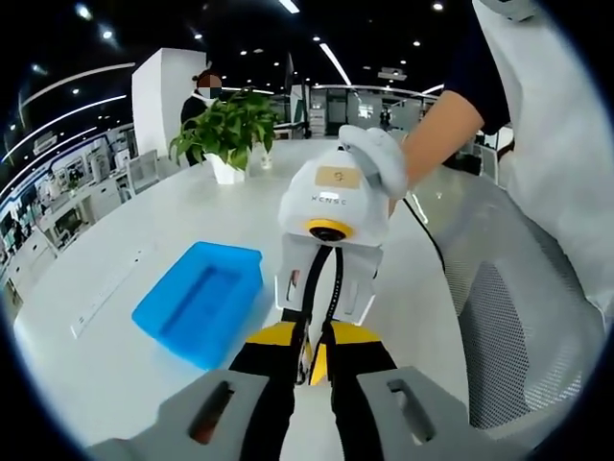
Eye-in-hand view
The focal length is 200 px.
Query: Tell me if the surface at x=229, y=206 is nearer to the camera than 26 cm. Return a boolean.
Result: False
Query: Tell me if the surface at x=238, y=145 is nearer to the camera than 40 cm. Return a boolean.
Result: False
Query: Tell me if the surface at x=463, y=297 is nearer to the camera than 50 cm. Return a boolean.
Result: True
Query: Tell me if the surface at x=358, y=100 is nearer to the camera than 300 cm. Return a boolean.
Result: False
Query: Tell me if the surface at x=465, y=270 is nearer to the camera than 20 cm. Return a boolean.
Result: False
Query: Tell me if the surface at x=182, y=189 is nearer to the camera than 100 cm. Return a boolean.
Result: True
